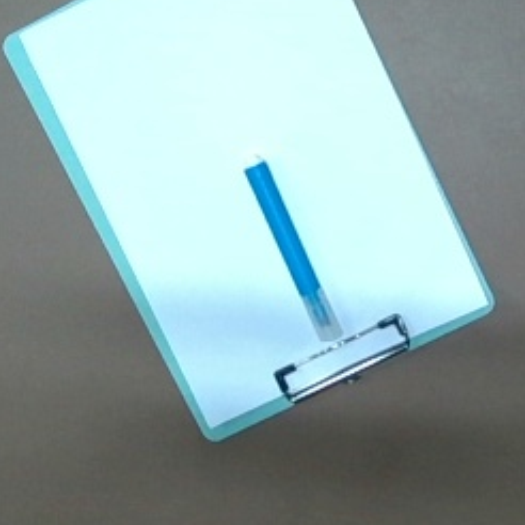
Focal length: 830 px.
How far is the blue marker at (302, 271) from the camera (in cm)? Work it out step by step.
Actual size ≈ 12.9 cm
Opposite edges: (254, 164), (333, 339)
Size in pixels = √((333 − 254)² + (339 − 164)²) = 192 px
Distance from the camera = focal length × actual size / size in pixels = 830 × 12.9 / 192 = 55.8 cm
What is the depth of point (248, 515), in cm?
58.6
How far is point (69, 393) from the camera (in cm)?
58.0
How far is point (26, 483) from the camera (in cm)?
58.9
